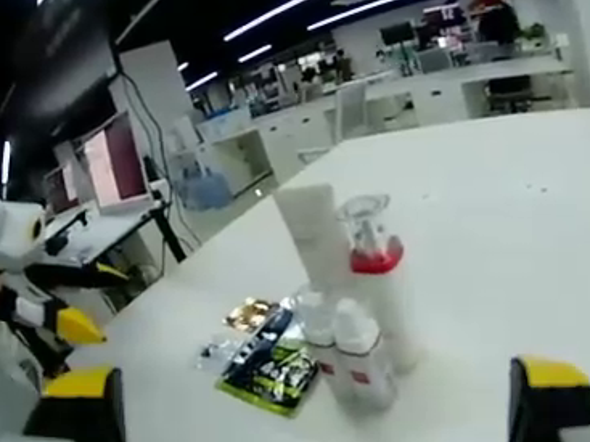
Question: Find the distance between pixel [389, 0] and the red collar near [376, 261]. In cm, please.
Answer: about 550.5 cm

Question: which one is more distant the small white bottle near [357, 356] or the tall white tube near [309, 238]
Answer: the tall white tube

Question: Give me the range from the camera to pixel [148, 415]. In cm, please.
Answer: about 33.1 cm

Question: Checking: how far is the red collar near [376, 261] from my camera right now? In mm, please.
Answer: about 244 mm

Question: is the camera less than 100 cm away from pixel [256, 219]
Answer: yes

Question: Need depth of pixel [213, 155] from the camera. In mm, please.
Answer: about 3717 mm

